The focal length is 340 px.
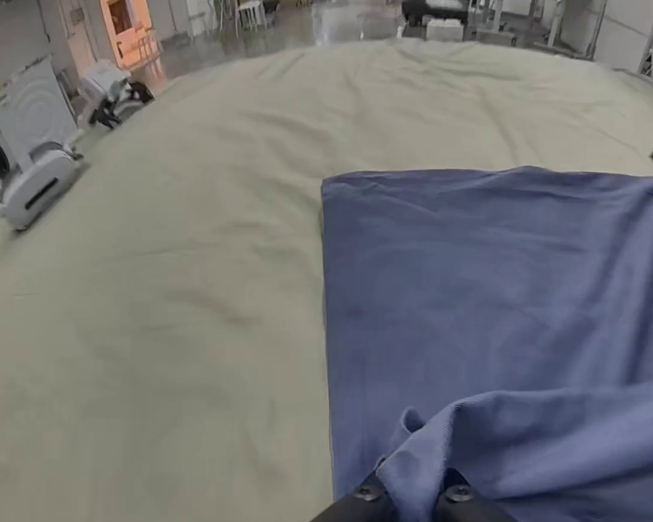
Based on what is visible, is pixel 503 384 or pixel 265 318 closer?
pixel 503 384

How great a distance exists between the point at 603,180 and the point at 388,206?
0.791ft

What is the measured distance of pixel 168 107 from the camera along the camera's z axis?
661 mm

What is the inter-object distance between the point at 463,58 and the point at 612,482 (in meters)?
0.770

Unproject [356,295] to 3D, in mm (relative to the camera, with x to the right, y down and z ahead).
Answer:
(20, 23, 228)

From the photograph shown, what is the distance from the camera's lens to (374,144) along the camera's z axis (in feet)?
1.212

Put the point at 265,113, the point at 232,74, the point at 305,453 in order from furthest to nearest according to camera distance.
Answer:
the point at 232,74 → the point at 265,113 → the point at 305,453

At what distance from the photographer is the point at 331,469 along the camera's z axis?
0.156 m

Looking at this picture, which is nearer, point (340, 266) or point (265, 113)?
point (340, 266)

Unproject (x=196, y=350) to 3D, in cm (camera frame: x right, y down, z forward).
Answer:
(-9.4, 5.8, 22.5)

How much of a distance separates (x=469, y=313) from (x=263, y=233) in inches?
7.15

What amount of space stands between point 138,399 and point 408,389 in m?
0.187

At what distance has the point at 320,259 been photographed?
25.9 centimetres

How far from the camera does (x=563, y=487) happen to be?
10.1 cm

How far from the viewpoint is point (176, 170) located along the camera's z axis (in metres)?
0.421

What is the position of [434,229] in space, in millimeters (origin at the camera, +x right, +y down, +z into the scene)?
(84, -26, 258)

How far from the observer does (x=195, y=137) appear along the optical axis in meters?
0.487

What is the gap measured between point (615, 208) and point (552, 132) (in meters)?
0.174

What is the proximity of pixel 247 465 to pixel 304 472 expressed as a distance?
3.5 centimetres

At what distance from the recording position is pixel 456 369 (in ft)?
0.584

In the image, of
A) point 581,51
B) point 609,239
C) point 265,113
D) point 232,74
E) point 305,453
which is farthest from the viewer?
point 581,51

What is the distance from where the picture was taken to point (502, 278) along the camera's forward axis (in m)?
0.217

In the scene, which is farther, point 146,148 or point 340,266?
point 146,148
